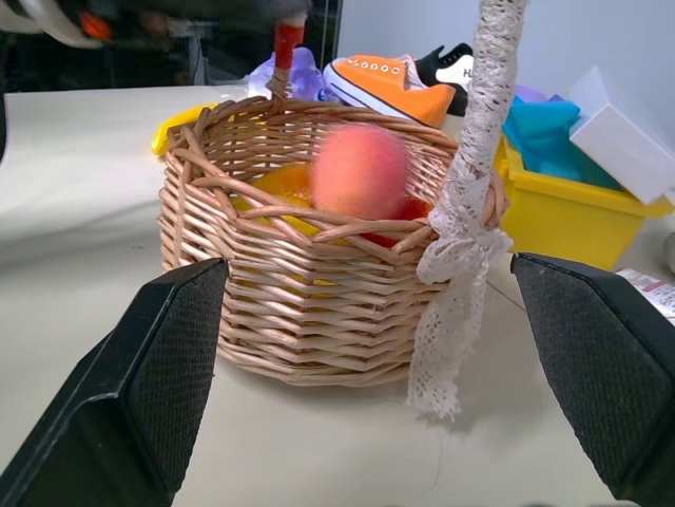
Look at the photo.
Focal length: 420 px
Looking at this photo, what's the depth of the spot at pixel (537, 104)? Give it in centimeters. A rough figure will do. approx. 36 centimeters
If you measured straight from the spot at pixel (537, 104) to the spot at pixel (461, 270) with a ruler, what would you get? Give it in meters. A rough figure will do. approx. 0.26 meters
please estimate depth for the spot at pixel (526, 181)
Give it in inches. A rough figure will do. approx. 14 inches
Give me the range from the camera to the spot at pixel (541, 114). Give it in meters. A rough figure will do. approx. 0.36 meters
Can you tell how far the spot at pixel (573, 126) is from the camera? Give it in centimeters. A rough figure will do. approx. 34 centimeters
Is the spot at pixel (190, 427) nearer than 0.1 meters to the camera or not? yes
